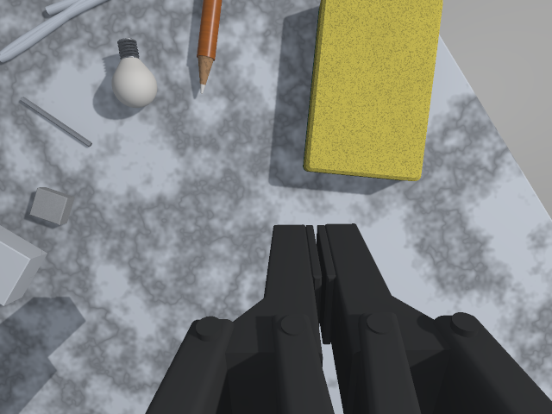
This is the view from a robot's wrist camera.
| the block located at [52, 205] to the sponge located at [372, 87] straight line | 22 cm |
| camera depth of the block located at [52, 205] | 25 cm |
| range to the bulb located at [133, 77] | 23 cm |
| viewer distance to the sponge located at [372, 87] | 23 cm |
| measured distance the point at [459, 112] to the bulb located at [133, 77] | 21 cm |
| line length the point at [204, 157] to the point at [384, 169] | 12 cm |
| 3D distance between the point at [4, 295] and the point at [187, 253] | 12 cm |
